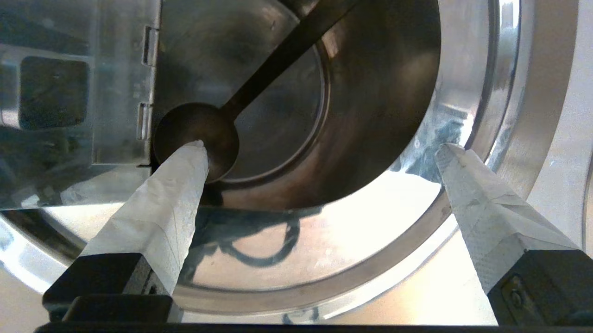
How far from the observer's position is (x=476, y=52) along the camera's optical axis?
0.494 ft

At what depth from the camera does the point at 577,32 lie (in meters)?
0.168

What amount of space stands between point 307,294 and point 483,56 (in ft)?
0.484

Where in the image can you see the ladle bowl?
[194, 134]

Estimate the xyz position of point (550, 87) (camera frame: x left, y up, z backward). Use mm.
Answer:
(-144, 48, -170)

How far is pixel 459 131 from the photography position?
15.8cm

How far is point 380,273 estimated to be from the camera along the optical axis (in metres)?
0.152

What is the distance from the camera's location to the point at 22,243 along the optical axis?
0.109 metres

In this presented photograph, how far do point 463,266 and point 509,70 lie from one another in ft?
0.361

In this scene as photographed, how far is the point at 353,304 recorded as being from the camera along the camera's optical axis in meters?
0.149

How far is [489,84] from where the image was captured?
155mm

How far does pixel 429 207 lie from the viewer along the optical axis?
0.160 metres

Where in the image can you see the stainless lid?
(364, 231)

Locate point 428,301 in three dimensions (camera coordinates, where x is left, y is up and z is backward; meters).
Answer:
(-0.075, -0.074, -0.170)
